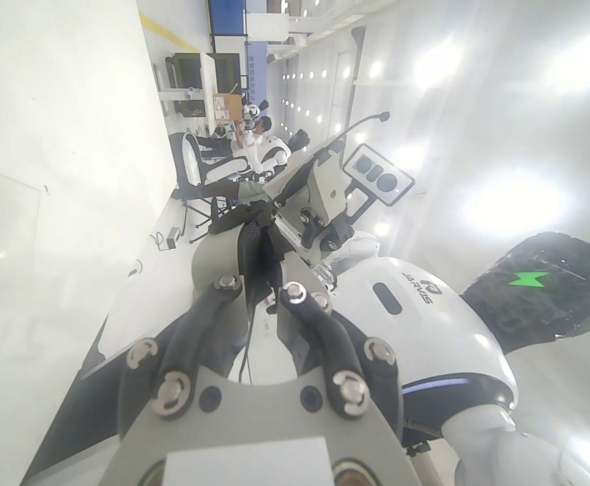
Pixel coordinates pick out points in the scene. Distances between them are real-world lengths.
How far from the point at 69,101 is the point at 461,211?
14.741ft

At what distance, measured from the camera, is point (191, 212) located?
314.9cm

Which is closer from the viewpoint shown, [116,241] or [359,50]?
[116,241]

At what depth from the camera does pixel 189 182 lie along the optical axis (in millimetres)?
2192

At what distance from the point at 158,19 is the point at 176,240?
236.6 cm

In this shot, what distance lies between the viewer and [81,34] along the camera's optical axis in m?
0.31

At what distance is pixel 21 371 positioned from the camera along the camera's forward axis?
0.692 feet

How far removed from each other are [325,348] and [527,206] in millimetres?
4050

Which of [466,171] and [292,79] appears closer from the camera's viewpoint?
[466,171]

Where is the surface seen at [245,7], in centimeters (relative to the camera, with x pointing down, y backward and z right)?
(-470.1, -435.7, -101.5)

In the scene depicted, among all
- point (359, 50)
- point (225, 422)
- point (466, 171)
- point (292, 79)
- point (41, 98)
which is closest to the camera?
point (225, 422)

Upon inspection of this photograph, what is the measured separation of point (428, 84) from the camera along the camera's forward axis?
4050 millimetres

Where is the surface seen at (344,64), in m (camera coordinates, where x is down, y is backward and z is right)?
(-4.234, -5.527, 1.123)

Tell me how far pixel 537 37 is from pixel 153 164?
425.6 centimetres

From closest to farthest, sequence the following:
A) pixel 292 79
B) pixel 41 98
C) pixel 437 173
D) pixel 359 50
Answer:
pixel 41 98, pixel 437 173, pixel 359 50, pixel 292 79

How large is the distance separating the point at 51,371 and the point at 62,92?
355 mm

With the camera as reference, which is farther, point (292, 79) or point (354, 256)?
point (292, 79)

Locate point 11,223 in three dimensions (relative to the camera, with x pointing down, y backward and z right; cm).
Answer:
(-1.9, -20.1, -28.5)

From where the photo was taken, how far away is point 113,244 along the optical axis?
1.228 feet

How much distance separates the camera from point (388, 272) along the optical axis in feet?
1.60

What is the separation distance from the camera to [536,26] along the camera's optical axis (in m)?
2.81

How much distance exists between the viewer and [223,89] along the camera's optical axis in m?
2.29

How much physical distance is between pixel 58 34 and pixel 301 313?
0.48 m
